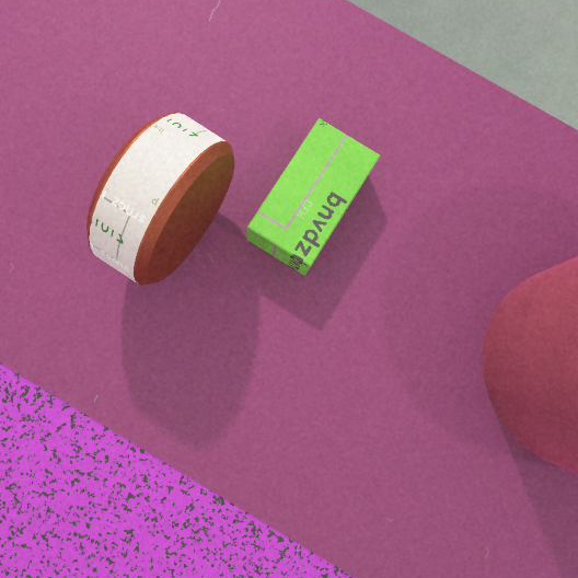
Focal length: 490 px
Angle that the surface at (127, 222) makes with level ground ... 34 degrees
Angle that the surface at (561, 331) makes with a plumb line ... 2 degrees
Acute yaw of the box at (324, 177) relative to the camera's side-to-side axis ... 58 degrees
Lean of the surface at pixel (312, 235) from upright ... 90 degrees
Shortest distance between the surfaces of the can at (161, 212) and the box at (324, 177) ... 2.2 centimetres
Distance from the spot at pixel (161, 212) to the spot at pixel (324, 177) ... 10.3 centimetres
